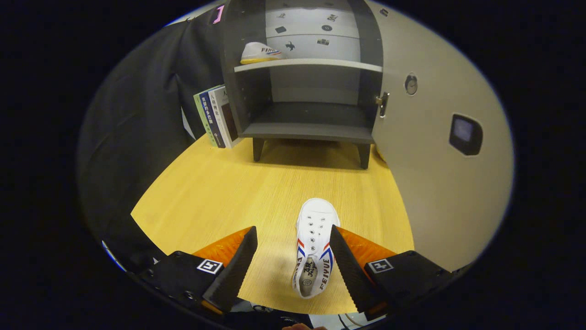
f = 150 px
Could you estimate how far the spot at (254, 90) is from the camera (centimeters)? 37.7 cm
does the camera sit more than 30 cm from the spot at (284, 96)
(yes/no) yes
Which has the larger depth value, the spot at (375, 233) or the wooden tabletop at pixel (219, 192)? the wooden tabletop at pixel (219, 192)
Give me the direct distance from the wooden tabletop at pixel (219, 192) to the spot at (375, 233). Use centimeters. 40.5 cm
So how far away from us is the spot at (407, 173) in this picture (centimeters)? 17.1 cm
